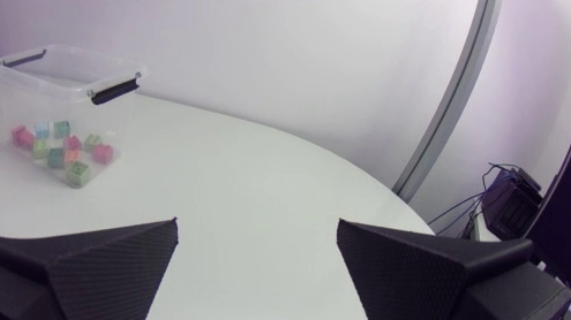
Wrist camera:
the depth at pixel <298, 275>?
35.8 cm
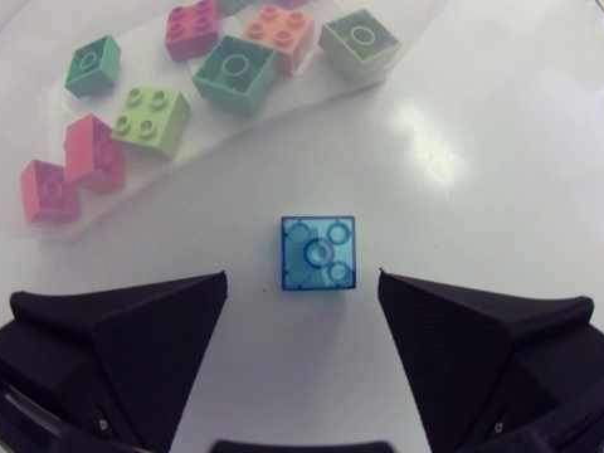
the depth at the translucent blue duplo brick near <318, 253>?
11.8 cm
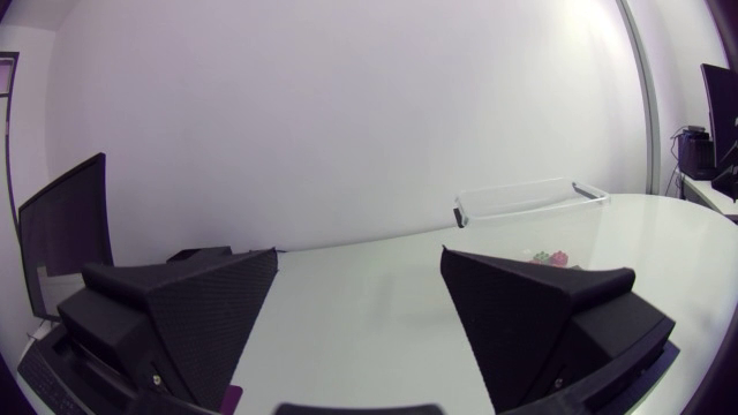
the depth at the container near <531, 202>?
47.4 cm
